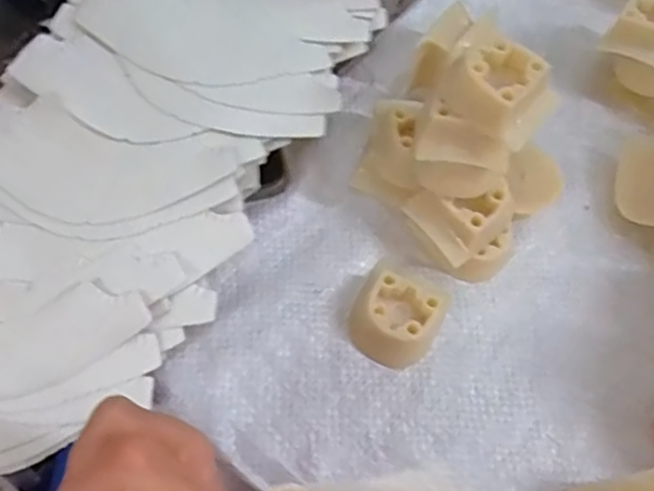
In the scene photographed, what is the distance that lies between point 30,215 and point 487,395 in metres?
0.21

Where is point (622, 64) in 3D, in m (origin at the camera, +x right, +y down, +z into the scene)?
(0.157, -0.096, 0.342)

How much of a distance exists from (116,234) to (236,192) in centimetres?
5.3

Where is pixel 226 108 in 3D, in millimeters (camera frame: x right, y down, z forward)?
(-46, -62, 289)

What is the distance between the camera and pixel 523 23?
1.203ft

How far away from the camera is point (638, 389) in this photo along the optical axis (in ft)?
0.95

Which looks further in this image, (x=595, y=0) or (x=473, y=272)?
(x=595, y=0)

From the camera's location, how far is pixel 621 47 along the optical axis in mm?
335

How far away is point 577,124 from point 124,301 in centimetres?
25.0

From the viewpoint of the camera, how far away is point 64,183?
0.27 meters

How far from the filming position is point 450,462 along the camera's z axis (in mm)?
269

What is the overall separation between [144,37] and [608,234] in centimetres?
24.2

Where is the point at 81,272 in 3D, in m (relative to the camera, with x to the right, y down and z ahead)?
(-0.100, 0.011, 0.260)

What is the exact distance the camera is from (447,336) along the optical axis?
0.965 ft

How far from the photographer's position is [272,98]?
0.30 meters

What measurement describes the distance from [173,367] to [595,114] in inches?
10.09

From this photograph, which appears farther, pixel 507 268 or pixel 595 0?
pixel 595 0

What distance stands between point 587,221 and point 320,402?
16.1cm

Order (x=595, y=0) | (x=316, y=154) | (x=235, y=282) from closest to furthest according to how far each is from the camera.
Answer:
1. (x=235, y=282)
2. (x=316, y=154)
3. (x=595, y=0)

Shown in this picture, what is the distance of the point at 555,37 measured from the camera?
1.196 ft

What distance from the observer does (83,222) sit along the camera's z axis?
0.881ft

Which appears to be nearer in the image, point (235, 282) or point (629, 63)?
point (235, 282)

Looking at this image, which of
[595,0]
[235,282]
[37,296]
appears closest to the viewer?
[37,296]
